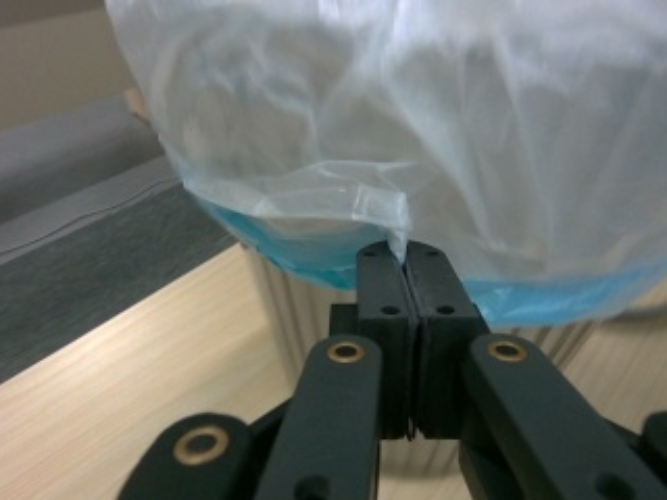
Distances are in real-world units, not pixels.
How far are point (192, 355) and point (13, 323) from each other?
3.572 feet

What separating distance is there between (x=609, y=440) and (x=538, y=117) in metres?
0.08

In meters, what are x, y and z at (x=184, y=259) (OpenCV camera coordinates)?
(-0.423, 0.027, 1.323)

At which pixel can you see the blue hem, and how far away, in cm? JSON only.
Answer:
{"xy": [545, 298], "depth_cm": 14.8}

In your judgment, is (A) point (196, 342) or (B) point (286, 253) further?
(A) point (196, 342)

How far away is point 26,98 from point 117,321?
119.3 cm

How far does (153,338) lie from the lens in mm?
347

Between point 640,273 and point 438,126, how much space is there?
95 mm

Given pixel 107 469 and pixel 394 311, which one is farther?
pixel 107 469

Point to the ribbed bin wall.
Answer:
(280,303)

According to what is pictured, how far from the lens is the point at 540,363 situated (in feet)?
0.22

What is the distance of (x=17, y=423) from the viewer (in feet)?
0.99

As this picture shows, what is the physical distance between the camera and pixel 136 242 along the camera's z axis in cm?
138.4

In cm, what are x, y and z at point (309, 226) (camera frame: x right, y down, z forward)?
(-0.7, -0.7, 13.0)

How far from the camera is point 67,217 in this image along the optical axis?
4.850 ft

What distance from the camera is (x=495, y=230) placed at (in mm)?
129

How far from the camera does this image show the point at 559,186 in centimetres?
13.2

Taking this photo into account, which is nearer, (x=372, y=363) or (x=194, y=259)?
(x=372, y=363)

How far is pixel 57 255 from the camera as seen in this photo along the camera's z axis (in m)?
1.35
